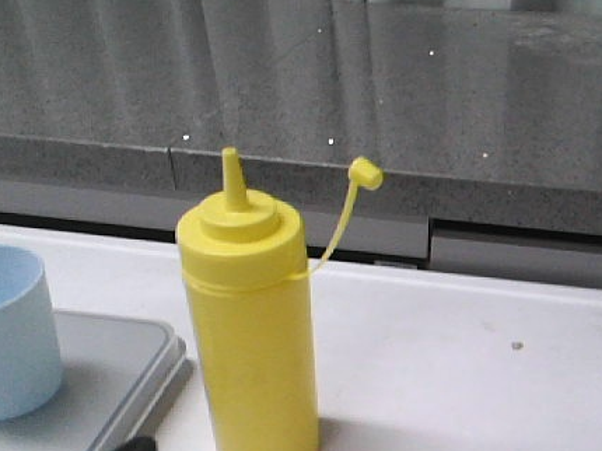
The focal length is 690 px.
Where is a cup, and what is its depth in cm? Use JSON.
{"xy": [4, 362], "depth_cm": 37.4}
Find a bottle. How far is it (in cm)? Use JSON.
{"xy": [241, 240], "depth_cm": 32.3}
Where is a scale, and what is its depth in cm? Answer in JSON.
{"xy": [125, 363], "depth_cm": 44.6}
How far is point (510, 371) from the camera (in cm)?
49.9
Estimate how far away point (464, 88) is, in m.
0.729
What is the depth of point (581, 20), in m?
0.979
